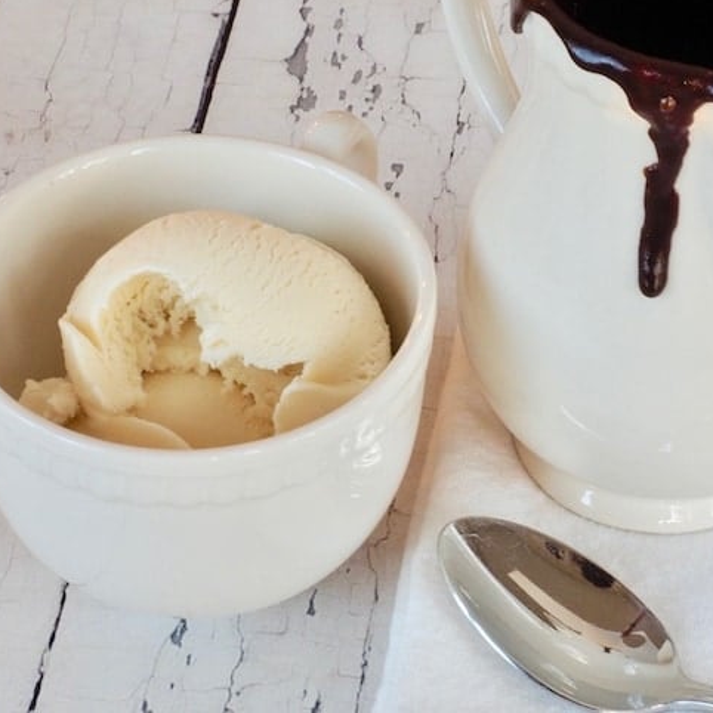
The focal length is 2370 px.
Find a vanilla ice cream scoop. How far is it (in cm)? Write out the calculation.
Location: (213, 335)
Opposite edges: (27, 385), (379, 308)
Span in the image = √((379 - 27)² + (385 - 308)²) = 360 px
Real span ≈ 6.8 cm
Depth = focal length × real span / span in the image = 2370 × 6.8 / 360 = 44.8 cm
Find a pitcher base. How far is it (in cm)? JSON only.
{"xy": [644, 508], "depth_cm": 46.6}
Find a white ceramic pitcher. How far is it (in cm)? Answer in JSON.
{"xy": [675, 181], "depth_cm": 41.1}
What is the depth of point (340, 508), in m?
0.433
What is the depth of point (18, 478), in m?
0.420
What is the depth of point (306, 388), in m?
0.438
